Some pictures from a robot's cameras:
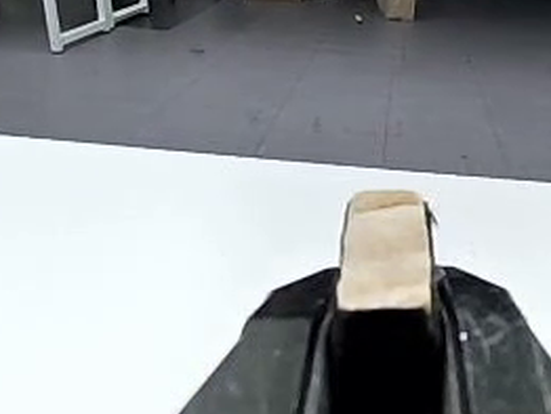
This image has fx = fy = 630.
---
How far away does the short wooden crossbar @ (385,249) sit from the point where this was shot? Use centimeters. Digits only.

8

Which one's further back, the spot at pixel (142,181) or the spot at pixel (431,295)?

spot at pixel (142,181)

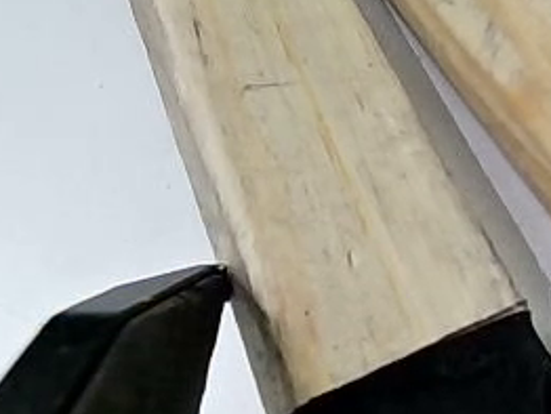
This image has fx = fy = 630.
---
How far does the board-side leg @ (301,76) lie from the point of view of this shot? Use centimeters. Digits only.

11

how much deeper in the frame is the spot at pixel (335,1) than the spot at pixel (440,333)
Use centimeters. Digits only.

4

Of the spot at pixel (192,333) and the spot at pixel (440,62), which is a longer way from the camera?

spot at pixel (440,62)

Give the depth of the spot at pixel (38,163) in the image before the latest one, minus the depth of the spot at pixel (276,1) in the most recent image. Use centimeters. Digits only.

32

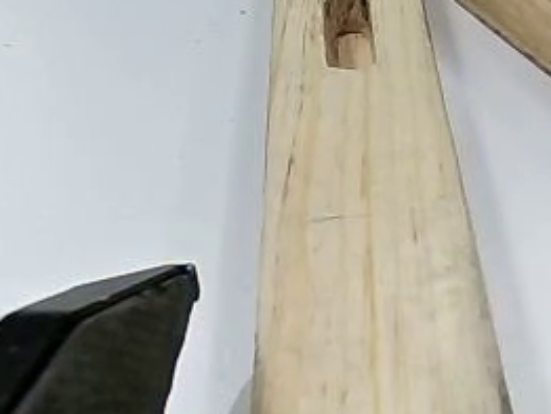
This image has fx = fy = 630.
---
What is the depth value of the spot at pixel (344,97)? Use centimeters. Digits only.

13

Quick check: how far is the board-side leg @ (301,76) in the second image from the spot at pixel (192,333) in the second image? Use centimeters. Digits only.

5

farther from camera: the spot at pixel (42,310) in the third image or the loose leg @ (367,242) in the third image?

loose leg @ (367,242) in the third image

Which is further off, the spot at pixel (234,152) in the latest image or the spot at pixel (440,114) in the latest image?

spot at pixel (234,152) in the latest image

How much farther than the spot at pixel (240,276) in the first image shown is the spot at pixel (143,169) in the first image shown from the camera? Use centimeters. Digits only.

11

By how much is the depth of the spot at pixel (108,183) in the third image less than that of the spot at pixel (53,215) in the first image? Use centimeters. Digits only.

23

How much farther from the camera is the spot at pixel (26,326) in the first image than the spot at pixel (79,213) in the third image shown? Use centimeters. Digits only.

15

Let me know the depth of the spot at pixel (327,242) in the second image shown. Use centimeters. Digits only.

9

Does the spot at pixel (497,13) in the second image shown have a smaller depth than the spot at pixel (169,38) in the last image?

yes

